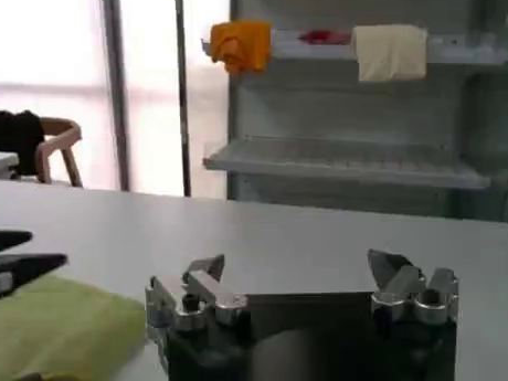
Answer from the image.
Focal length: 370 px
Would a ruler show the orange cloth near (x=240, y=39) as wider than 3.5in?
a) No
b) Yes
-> b
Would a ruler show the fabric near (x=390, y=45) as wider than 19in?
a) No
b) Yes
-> a
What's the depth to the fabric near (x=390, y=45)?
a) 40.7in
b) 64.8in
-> a
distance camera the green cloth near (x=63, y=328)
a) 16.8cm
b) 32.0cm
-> b
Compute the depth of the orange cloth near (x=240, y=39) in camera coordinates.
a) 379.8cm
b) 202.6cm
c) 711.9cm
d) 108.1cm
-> d
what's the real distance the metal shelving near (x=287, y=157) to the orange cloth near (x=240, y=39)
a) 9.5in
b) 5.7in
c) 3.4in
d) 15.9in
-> d
